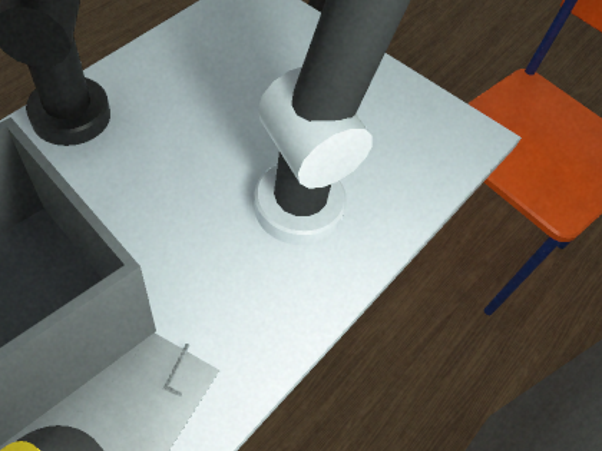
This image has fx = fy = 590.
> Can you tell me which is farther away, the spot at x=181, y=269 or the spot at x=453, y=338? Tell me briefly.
The spot at x=453, y=338 is more distant.
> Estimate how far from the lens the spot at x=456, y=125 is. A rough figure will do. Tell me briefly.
Looks like 984 mm.
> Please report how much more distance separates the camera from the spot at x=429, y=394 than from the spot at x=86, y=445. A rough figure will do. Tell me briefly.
The spot at x=429, y=394 sits 1227 mm further back.
